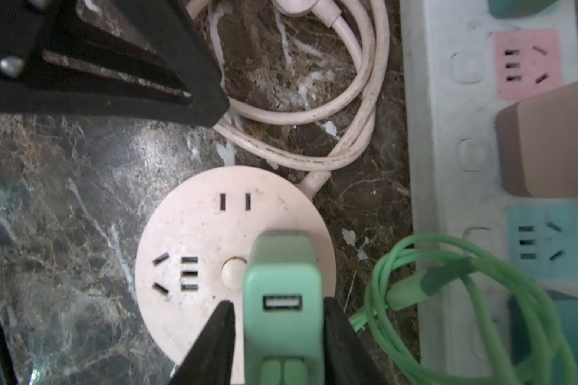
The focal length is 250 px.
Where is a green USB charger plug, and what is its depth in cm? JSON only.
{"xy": [283, 277], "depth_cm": 7.8}
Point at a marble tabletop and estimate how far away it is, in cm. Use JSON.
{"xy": [55, 180], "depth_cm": 15.5}
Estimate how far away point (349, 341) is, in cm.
7.0
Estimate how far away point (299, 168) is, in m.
0.129
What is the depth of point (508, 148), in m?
0.118
